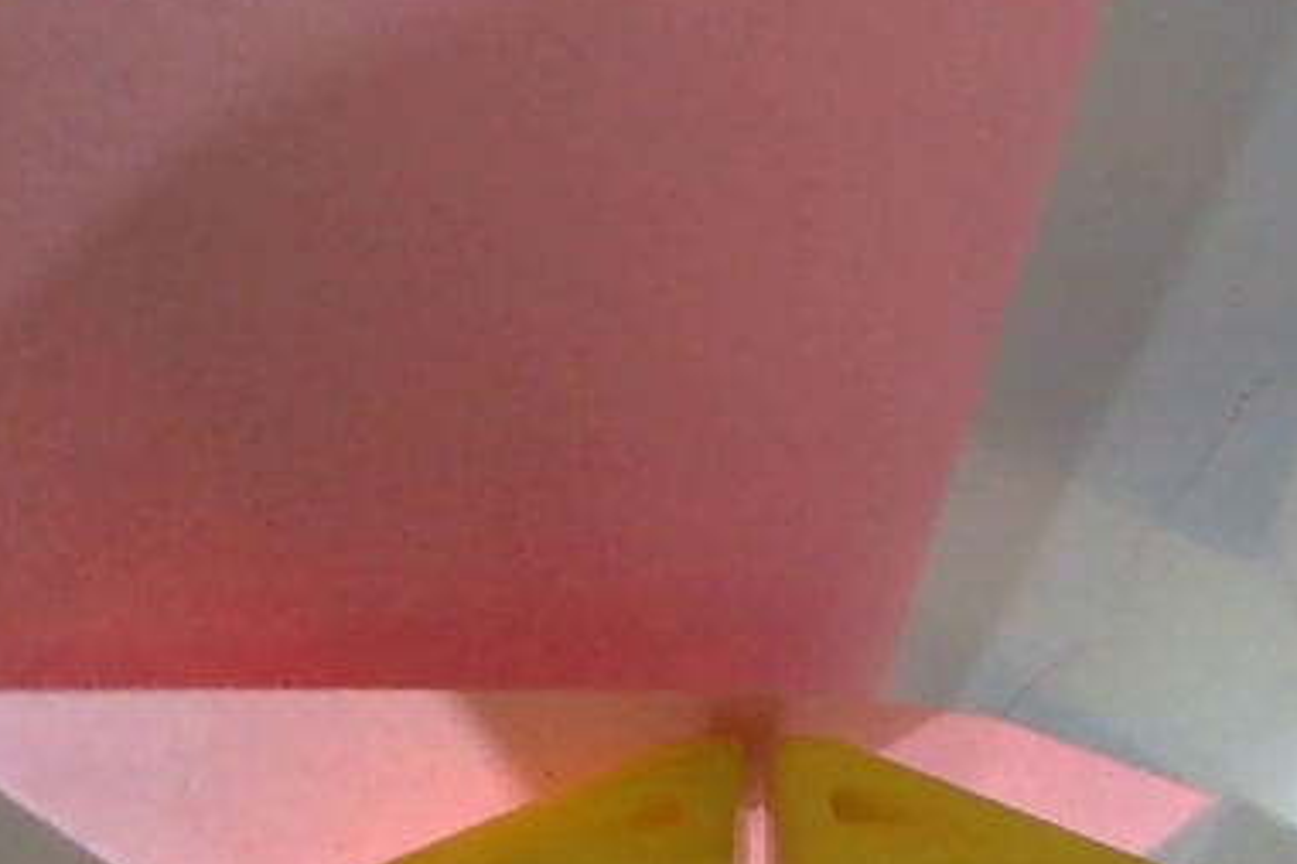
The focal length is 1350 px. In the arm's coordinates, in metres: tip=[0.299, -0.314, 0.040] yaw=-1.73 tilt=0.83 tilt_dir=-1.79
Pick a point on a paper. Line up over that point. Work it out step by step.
Paper: at (493, 100)
Where the gripper would land: (562, 669)
Offset right in the picture ≈ -0.001 m
Offset up in the picture ≈ 0.048 m
Picture right, in the arm's axes = (cos(yaw), sin(yaw)) = (cos(-1.73), sin(-1.73)) = (-0.159, -0.987)
Picture up, in the arm's axes = (-sin(yaw), cos(yaw)) = (0.987, -0.159)
Move = offset right × picture right + offset up × picture up = -0.001 × (-0.159, -0.987) + 0.048 × (0.987, -0.159) = (0.048, -0.007) m
New position = tip + move = (0.299, -0.314) + (0.048, -0.007) = (0.347, -0.321) m
Length of the move = √(0.048² + (-0.007)²) = 0.049 m
Lined up to begin with (within 0.02 m)? 0.049 ≥ 0.02, so no
